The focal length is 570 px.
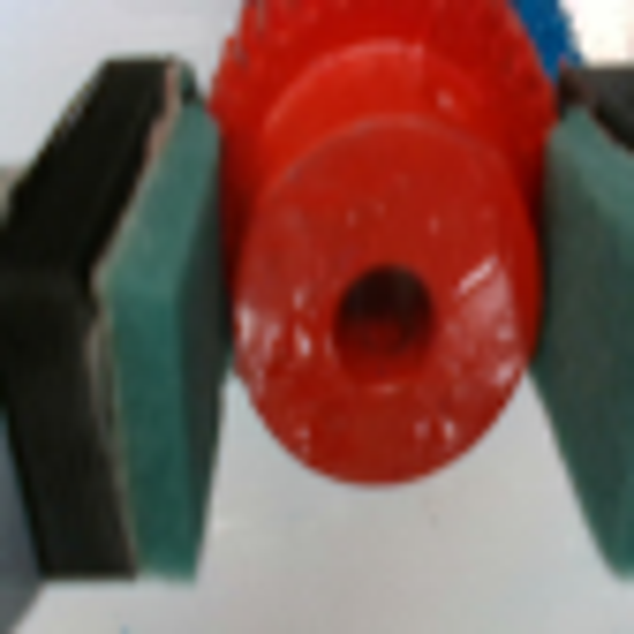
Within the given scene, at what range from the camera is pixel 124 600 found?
1.123 ft

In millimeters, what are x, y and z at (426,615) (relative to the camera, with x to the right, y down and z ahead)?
(70, 196, 346)

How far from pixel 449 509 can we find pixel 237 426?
13.7 cm

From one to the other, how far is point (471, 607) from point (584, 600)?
8.5 cm

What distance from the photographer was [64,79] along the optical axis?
29.4 cm

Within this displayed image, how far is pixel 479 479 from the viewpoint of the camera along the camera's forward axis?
12.77 inches

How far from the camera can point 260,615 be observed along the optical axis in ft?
1.140

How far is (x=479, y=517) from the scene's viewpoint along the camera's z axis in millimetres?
333

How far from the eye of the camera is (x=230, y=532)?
33.4cm

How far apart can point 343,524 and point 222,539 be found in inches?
2.97

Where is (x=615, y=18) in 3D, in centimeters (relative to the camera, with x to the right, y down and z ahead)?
(15.2, -15.4, 25.7)

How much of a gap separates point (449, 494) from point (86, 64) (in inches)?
12.81

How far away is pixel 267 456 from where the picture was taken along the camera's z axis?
0.317m

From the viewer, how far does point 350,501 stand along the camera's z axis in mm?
329

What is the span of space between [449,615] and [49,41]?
431 millimetres

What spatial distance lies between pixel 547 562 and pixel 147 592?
26.3 cm

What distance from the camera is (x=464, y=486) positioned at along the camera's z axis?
1.068 ft

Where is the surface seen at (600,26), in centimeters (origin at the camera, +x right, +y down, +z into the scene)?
(14.3, -14.9, 25.7)
